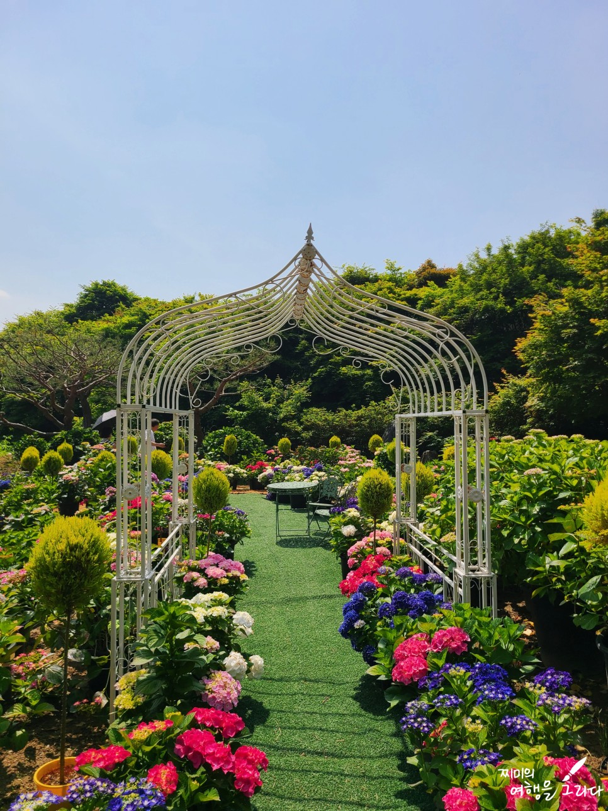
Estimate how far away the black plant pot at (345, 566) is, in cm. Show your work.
Endpoints: (343, 552), (345, 578)
True span ≈ 30.4 cm
Span in the image = √((345 − 343)² + (578 − 552)²) = 26 px
Focal length ≈ 490 px
Depth = focal length × true span / span in the image = 490 × 30.4 / 26 = 572.9 cm
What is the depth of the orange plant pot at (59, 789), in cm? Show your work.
Endpoints: (54, 759), (54, 810)
True span ≈ 23.5 cm
Span in the image = 810 − 759 = 51 px
Depth = focal length × true span / span in the image = 490 × 23.5 / 51 = 225.8 cm
